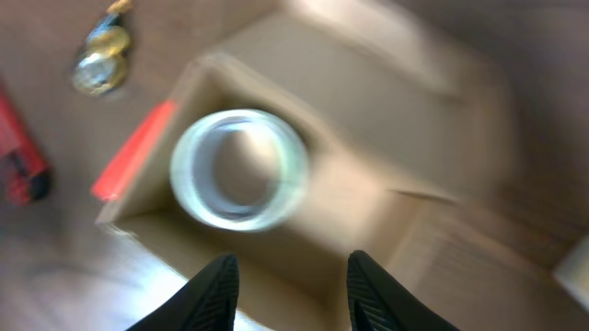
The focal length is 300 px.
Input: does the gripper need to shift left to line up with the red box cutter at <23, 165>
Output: yep
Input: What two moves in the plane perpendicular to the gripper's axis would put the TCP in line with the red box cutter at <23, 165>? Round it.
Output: left 10 in, then down 2 in
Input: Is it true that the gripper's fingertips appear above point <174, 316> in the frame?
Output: yep
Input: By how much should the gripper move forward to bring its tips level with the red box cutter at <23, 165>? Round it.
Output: 7 in
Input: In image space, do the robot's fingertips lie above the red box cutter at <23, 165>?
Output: nope
